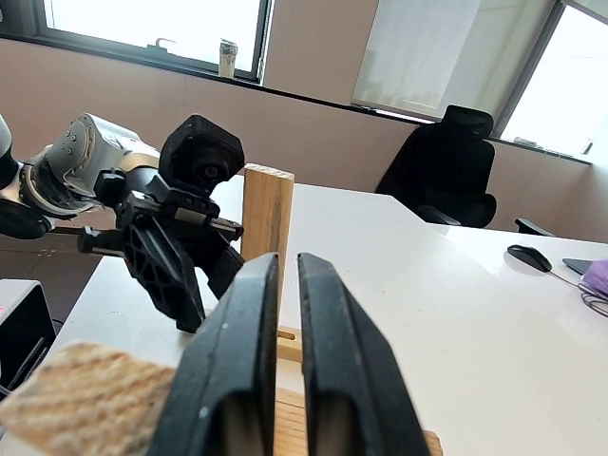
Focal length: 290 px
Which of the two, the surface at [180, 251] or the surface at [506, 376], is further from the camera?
the surface at [506, 376]
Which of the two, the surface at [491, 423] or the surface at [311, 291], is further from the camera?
the surface at [491, 423]
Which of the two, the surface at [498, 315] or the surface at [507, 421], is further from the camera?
the surface at [498, 315]
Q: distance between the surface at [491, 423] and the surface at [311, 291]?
13.5 inches
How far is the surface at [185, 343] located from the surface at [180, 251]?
7.3 inches
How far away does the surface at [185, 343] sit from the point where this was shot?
12.6 inches
